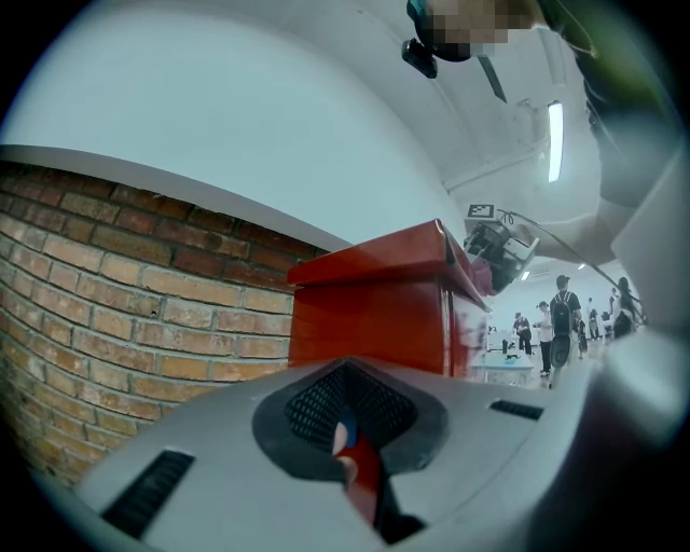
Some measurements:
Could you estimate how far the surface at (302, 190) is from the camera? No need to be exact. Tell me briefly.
13 inches, roughly.

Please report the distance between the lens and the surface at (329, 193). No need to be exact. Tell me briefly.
16 inches.

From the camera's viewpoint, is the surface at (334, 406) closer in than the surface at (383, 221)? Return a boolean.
true

